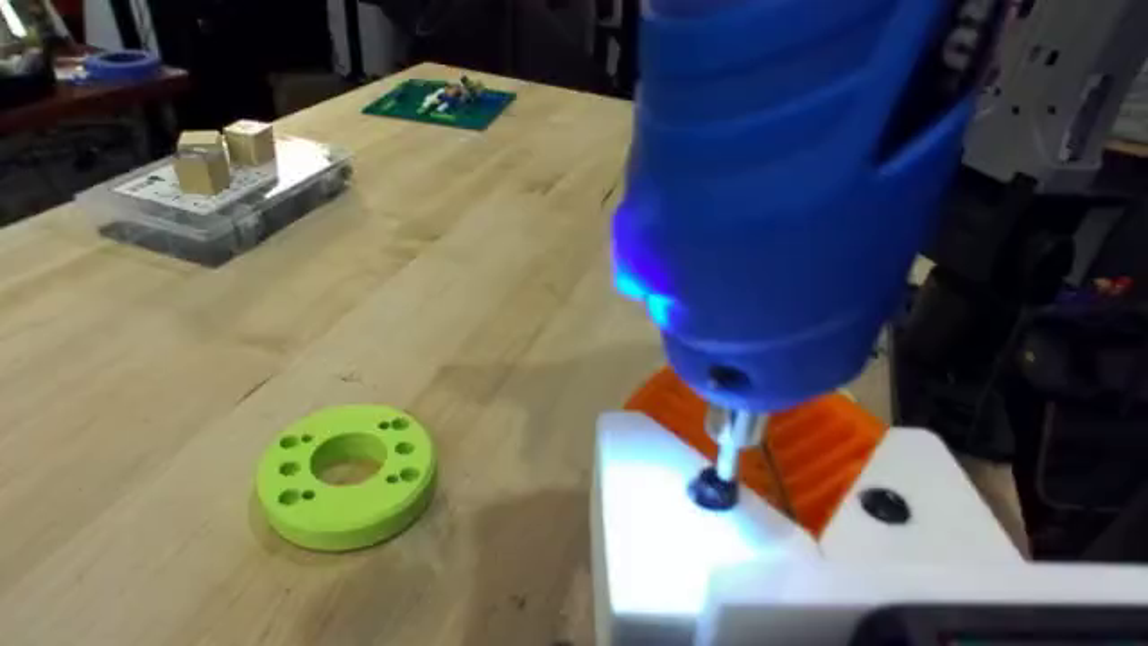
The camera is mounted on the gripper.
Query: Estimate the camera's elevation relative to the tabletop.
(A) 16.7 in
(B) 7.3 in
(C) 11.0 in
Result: C
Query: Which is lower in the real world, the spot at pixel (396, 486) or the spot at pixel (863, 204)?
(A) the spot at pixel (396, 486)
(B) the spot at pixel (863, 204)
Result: A
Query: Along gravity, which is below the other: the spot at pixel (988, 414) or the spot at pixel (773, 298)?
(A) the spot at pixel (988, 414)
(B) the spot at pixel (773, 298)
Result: A
